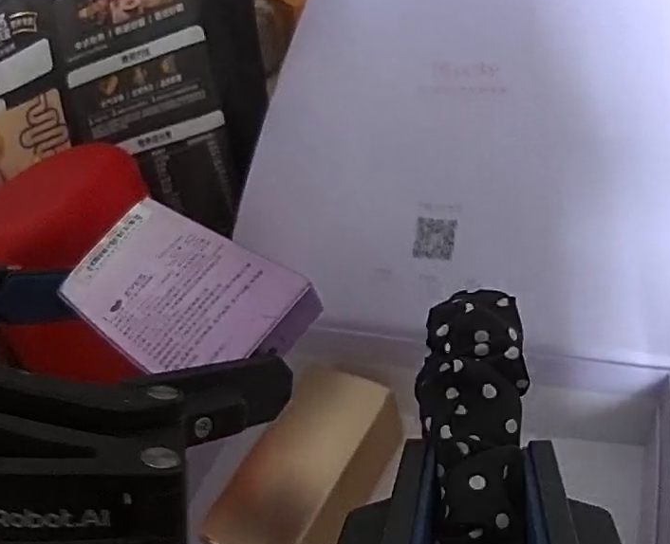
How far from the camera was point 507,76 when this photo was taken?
263 millimetres

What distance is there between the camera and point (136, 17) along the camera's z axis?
290mm

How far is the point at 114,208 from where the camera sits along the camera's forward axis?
24.4cm

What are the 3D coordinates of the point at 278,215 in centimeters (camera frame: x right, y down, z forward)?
(-2.9, -2.9, 29.7)

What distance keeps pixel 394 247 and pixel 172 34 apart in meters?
0.169

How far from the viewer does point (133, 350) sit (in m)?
0.169

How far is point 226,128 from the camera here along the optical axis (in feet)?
1.048

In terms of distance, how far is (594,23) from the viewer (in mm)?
251

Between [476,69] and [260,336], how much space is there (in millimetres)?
184

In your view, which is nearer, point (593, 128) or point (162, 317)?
point (162, 317)

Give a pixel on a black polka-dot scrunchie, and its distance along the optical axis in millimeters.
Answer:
(482, 491), 104 millimeters

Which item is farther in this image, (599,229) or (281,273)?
(599,229)

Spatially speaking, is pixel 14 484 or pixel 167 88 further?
pixel 167 88

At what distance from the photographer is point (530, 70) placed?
0.259m

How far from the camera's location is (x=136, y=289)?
18.5 centimetres

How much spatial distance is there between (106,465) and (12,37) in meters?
0.305

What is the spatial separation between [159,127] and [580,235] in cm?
22.8

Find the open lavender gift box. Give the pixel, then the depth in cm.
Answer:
(643, 415), 22.3 cm

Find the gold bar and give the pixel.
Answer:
(302, 472)

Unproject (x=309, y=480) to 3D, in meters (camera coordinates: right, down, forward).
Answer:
(-0.013, 0.084, 0.227)
